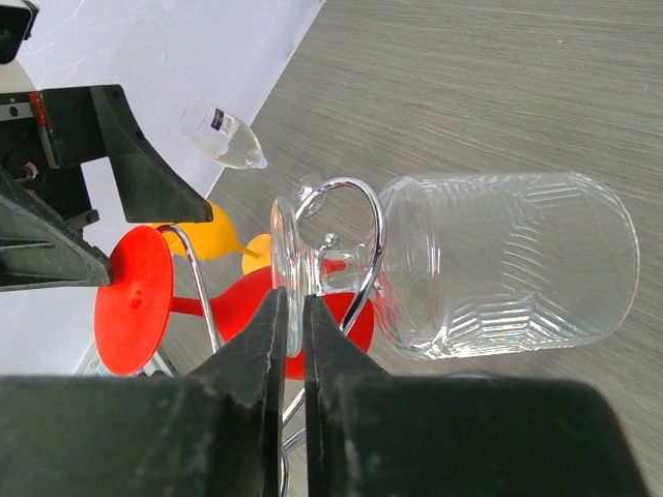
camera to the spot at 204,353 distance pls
67.0 centimetres
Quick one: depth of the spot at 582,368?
39.9 centimetres
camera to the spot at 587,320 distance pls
14.5 centimetres
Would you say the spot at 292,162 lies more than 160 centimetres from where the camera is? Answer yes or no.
no
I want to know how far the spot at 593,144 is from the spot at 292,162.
40.0 centimetres
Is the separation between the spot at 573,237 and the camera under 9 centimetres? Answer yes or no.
no
